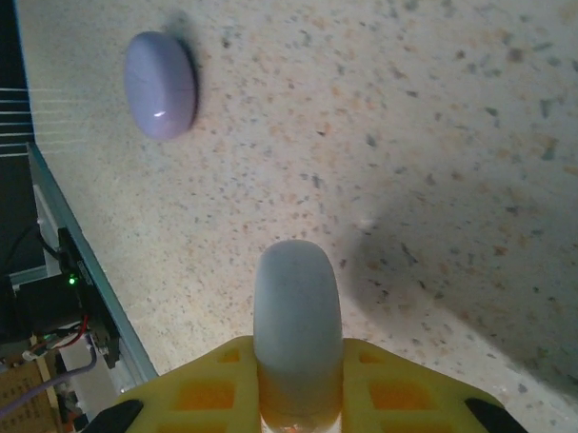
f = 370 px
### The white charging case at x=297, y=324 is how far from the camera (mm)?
77 mm

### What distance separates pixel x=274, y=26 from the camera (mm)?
128 mm

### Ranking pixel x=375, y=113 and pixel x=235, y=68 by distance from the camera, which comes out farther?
pixel x=235, y=68

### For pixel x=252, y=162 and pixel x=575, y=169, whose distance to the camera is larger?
pixel x=252, y=162

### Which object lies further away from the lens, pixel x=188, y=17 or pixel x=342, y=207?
pixel x=188, y=17

